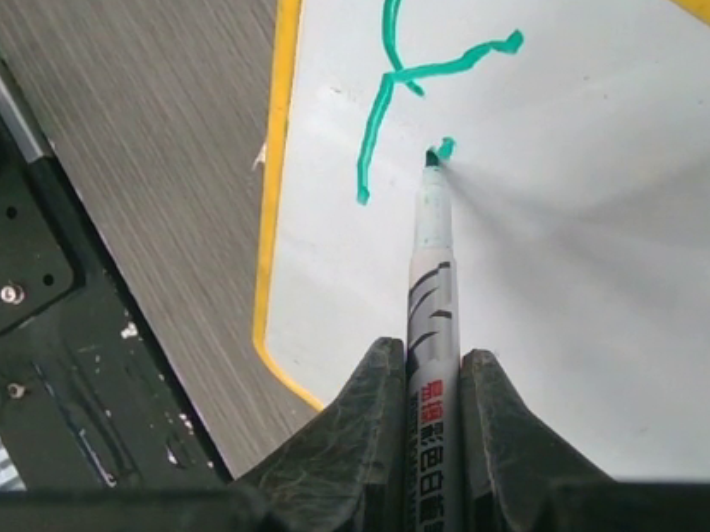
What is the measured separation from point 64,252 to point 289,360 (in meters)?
0.151

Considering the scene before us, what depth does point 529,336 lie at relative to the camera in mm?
207

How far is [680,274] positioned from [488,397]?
72mm

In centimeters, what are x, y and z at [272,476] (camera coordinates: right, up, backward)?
(-0.9, -2.4, -8.6)

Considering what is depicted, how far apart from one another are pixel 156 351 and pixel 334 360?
0.469ft

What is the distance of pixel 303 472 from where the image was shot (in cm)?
8.6

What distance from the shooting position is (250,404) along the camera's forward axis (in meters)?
0.390

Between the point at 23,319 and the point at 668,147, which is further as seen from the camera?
the point at 23,319

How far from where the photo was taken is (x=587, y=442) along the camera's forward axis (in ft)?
0.741

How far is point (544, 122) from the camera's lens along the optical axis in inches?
5.73

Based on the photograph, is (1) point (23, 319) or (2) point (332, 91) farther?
(1) point (23, 319)

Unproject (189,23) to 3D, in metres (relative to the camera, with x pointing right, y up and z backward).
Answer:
(-0.082, 0.122, -0.385)

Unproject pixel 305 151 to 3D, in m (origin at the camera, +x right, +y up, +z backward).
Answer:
(-0.012, 0.030, -0.200)

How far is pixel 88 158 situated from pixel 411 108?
28.6cm

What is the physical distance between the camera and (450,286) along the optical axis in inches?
5.70

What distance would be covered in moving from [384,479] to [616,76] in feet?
0.277

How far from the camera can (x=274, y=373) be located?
1.220ft

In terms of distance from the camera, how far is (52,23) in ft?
1.335

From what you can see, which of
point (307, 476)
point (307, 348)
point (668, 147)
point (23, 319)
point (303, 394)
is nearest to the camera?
point (307, 476)

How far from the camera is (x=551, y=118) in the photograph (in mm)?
144

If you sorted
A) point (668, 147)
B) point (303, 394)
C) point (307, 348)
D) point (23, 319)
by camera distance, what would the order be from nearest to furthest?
1. point (668, 147)
2. point (307, 348)
3. point (303, 394)
4. point (23, 319)

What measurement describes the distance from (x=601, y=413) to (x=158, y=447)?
0.865ft

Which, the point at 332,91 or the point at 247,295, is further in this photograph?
the point at 247,295
